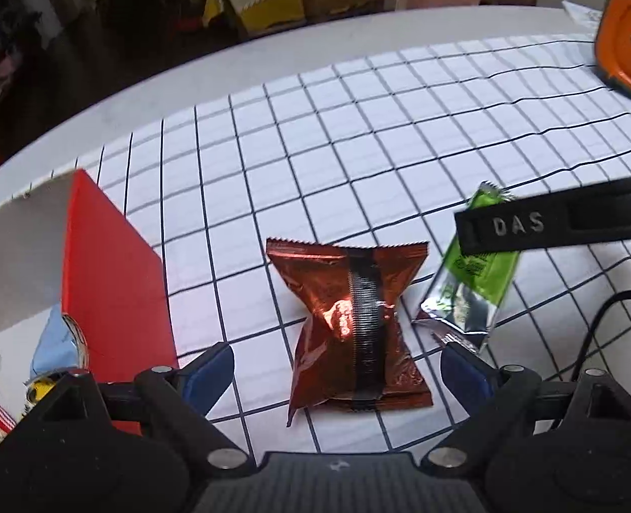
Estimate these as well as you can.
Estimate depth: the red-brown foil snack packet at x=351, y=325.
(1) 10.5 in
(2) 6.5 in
2
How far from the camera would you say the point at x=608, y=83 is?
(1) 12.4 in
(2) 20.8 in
1
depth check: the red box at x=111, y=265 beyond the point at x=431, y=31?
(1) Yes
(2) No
2
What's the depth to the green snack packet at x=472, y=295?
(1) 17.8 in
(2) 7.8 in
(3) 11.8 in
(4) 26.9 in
2
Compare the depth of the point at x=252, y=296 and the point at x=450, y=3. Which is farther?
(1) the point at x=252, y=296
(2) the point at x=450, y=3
2
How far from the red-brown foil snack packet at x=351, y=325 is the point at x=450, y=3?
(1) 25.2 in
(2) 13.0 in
1
